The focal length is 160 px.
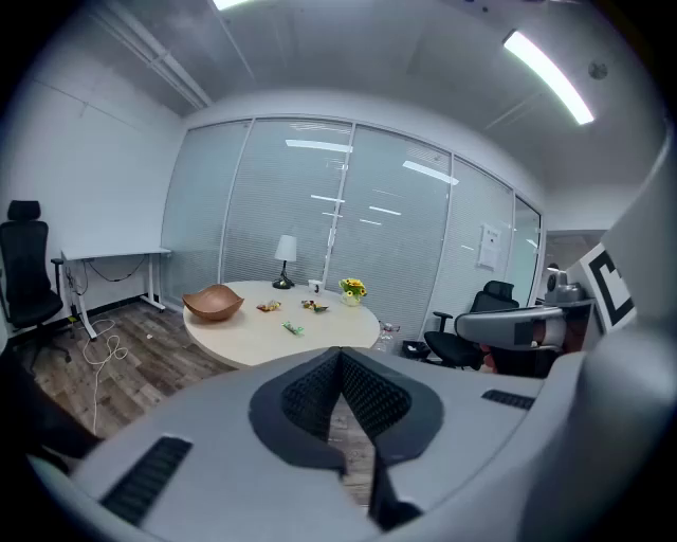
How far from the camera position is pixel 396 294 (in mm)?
1481

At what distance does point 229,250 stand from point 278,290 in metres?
0.853

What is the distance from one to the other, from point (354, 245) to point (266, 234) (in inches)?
32.86

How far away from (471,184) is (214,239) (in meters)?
2.857

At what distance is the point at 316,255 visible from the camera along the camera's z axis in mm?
1437

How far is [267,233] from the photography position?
1407mm

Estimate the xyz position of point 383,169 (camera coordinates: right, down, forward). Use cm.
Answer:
(43.2, -95.8, 133.9)

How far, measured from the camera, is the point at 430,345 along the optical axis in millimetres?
1295

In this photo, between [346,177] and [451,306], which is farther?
[451,306]

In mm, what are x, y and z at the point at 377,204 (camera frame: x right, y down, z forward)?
(359, -604, 1378)

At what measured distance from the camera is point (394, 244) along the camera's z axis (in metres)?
1.422

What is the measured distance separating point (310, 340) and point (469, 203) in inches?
79.54

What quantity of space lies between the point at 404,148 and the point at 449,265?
1.278 m

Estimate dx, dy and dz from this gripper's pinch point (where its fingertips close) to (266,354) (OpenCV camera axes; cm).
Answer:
(-21.7, 19.0, 30.3)

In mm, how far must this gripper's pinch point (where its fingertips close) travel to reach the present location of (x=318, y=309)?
708

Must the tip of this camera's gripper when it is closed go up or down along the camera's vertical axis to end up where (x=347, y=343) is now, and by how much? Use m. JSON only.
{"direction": "down", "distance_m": 0.216}

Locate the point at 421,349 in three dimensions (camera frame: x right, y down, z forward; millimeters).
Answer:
(859, 814, 1435)

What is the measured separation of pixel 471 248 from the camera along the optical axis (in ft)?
4.753

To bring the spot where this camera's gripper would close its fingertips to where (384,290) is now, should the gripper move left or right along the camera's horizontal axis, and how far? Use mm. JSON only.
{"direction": "right", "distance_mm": 434}

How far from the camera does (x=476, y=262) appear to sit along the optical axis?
1.469m

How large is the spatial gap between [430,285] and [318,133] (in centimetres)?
187.6

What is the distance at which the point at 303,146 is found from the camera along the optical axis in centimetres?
130.0

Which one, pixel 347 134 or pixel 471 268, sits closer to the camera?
pixel 347 134

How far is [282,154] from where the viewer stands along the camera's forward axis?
1.306 metres
